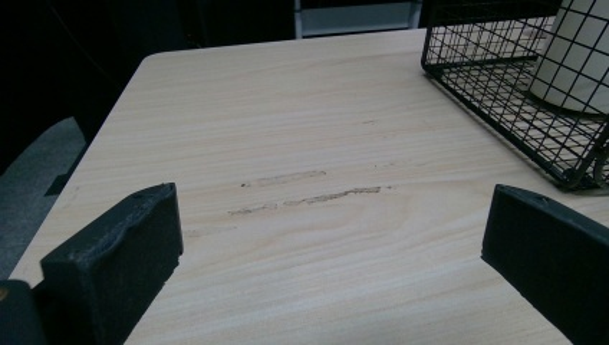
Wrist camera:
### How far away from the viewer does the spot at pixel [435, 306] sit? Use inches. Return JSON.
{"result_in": 5.6}

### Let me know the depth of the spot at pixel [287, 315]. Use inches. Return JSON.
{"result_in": 5.6}

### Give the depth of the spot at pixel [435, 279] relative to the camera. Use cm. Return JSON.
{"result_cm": 15.2}

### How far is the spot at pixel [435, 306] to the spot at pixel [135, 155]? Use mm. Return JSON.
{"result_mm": 241}

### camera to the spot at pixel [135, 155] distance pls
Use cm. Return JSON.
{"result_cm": 25.5}

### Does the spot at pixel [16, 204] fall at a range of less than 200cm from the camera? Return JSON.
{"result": true}

